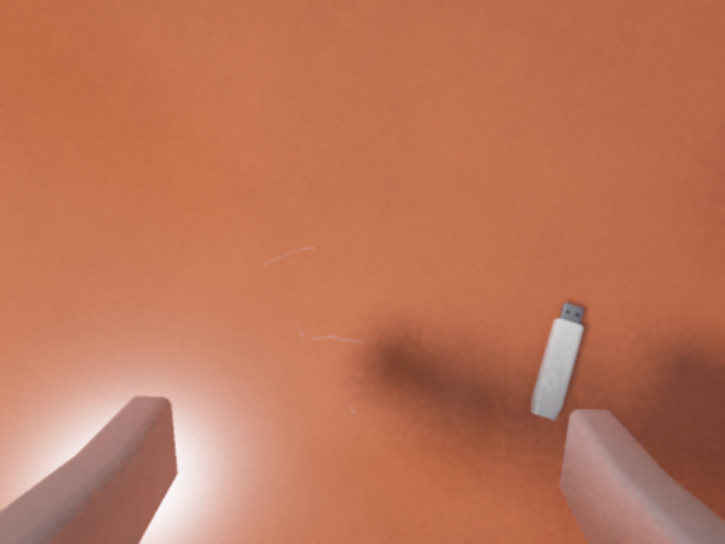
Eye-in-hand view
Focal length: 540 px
Camera-to-plug located at (558,361) range? I need it in millimeters.
=> 199 mm
For this image, determine the depth of the surface at (357,252). I need it in millimeters.
=> 219 mm
Give me the depth of the surface at (200,456). I need it in millimeters.
=> 209 mm
What distance is the surface at (449,310) from the camera at? I need it in millimeters.
=> 212 mm
Tell which is farther away: the surface at (520,43) or the surface at (560,376).
=> The surface at (520,43)
At what distance from the camera does the surface at (339,180) appear? I need it in millimeters.
=> 225 mm
For this image, determine the depth of the surface at (375,486). I need it in millimeters.
=> 203 mm
